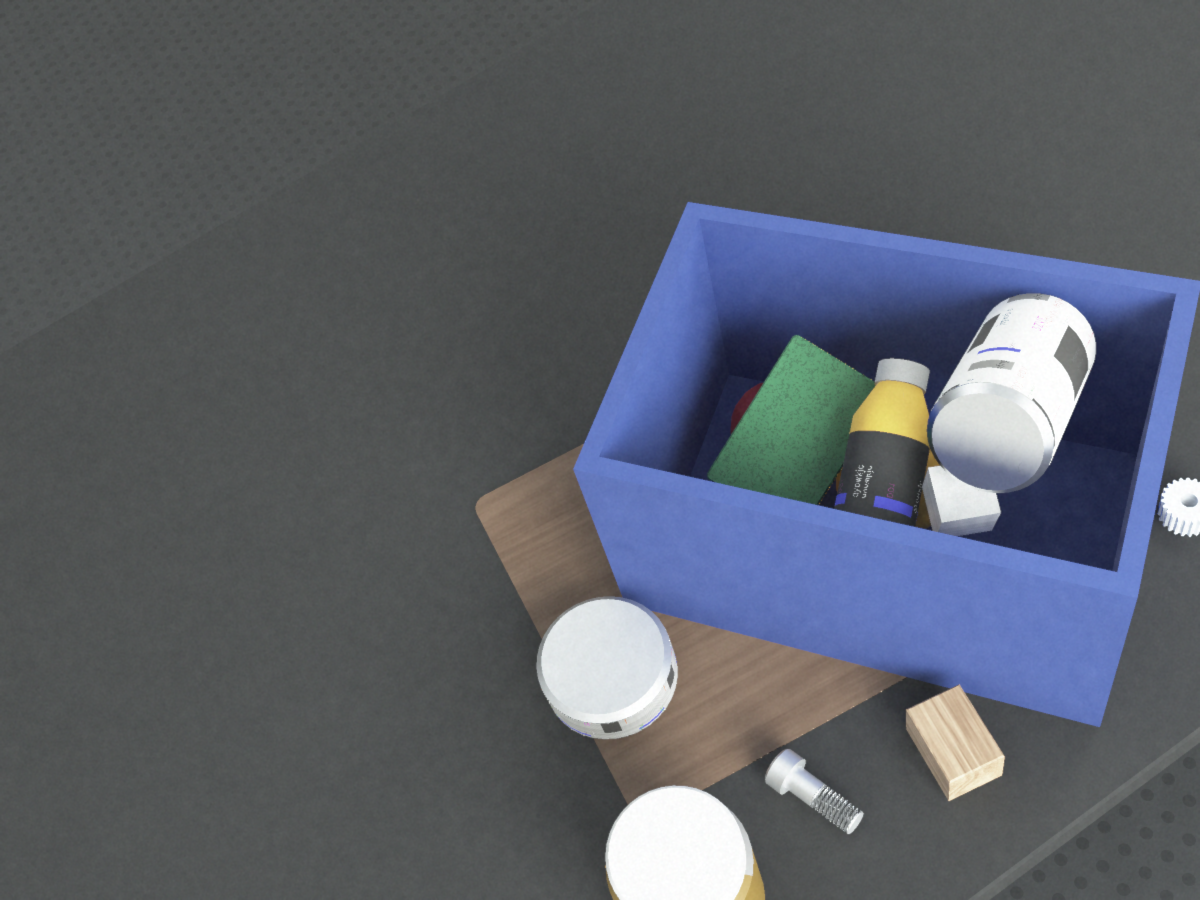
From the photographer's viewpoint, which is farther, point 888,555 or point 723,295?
point 723,295

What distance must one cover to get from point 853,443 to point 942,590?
109 millimetres

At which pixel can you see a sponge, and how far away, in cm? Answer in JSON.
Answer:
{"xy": [794, 427], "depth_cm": 86.5}

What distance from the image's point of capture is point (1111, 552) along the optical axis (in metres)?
0.883

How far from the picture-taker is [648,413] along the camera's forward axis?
0.857 m

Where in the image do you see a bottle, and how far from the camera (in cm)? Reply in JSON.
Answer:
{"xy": [888, 446], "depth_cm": 80.7}

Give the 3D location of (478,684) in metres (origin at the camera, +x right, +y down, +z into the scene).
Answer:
(-0.079, 0.152, 0.920)

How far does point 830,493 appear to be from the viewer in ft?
3.092

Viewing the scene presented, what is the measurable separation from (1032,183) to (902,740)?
1.472 ft

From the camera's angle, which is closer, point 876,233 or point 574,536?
point 876,233

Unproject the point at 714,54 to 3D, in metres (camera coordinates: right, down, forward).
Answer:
(0.096, -0.332, 1.192)

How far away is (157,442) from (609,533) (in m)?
0.418

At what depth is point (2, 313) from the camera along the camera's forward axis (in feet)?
7.676

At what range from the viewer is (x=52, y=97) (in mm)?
2619

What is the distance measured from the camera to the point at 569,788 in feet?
2.858

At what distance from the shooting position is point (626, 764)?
2.858 feet

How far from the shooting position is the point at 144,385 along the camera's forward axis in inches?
43.80

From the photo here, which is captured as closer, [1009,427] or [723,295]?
[1009,427]

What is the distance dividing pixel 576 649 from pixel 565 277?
33.3 centimetres
